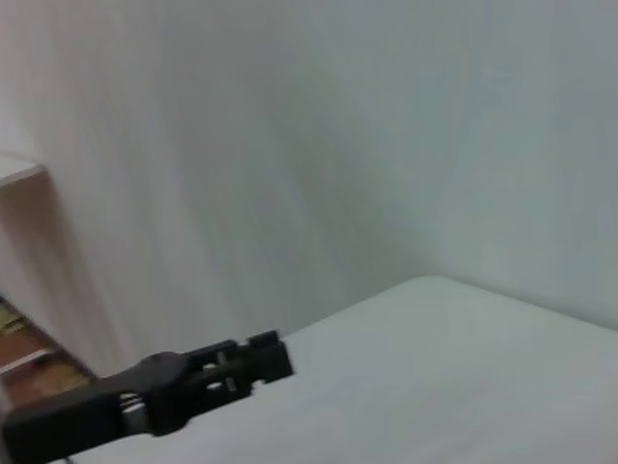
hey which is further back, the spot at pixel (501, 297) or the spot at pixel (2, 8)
The spot at pixel (2, 8).
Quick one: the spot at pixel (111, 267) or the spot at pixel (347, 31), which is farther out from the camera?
The spot at pixel (111, 267).
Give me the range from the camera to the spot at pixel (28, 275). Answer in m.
2.66 metres.
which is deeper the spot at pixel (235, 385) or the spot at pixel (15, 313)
The spot at pixel (15, 313).
